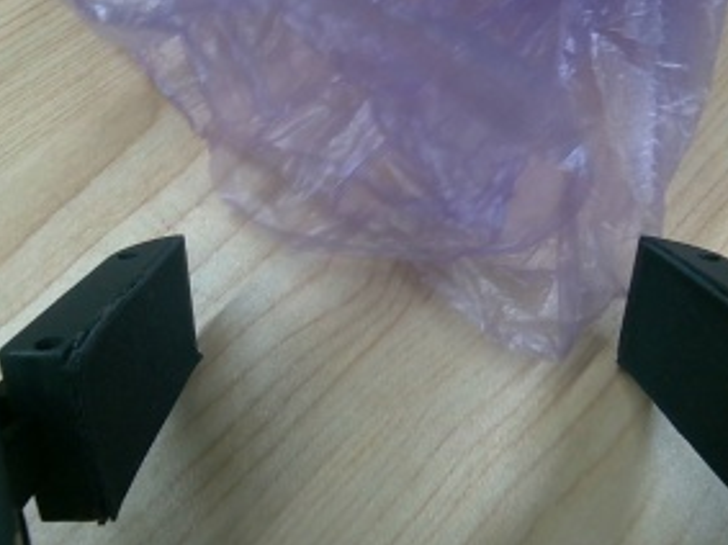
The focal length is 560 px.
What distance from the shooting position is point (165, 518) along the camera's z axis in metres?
0.09

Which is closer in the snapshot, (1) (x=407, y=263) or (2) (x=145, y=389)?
(2) (x=145, y=389)

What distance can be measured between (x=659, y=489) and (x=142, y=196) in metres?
0.11

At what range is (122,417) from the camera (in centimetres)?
6.9

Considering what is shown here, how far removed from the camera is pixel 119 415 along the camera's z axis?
0.07m

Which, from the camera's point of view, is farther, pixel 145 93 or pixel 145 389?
pixel 145 93

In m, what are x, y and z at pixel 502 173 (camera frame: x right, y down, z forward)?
(0.026, -0.019, 0.105)

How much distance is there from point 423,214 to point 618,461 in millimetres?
54

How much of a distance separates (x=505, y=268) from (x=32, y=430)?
0.07m

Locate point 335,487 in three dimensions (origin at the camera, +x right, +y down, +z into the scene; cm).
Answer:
(-0.5, 3.5, 9.2)

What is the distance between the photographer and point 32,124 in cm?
12.5

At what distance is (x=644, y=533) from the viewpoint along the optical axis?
0.293ft

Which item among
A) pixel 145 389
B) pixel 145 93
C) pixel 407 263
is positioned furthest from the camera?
pixel 145 93

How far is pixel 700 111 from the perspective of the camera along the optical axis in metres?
0.12

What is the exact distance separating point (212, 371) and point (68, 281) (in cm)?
3.5

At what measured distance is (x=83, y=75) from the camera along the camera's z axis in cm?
13.2

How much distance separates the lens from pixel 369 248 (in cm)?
10.1

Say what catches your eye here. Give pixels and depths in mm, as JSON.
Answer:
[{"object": "bag", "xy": [423, 122], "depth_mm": 113}]
